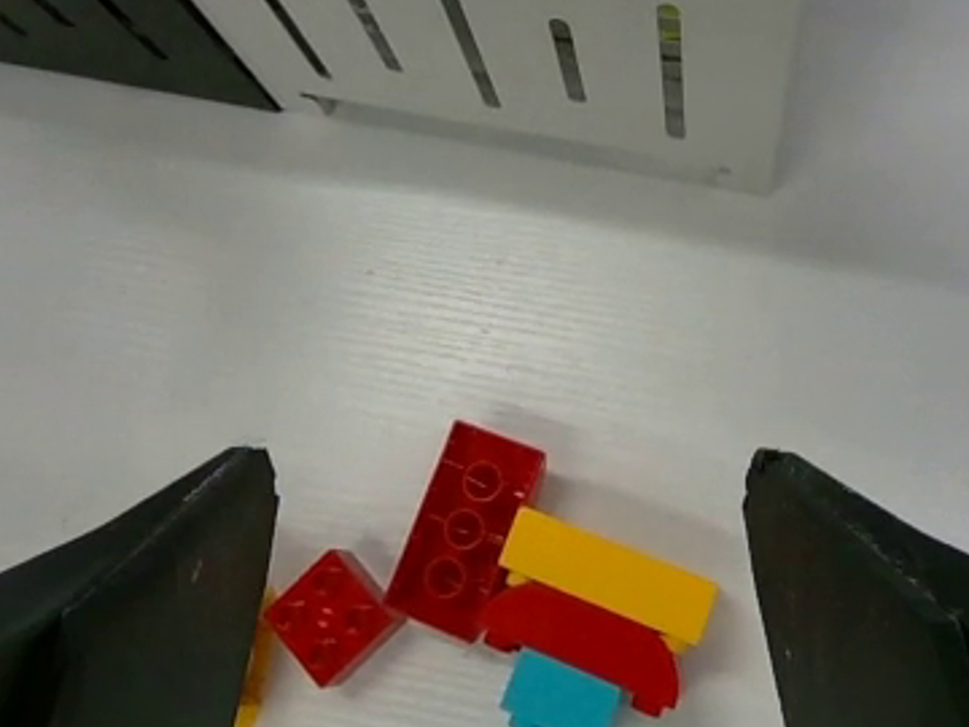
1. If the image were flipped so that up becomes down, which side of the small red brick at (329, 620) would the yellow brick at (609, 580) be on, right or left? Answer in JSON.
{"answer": "right"}
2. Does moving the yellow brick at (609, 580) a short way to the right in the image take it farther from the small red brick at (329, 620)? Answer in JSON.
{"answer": "yes"}
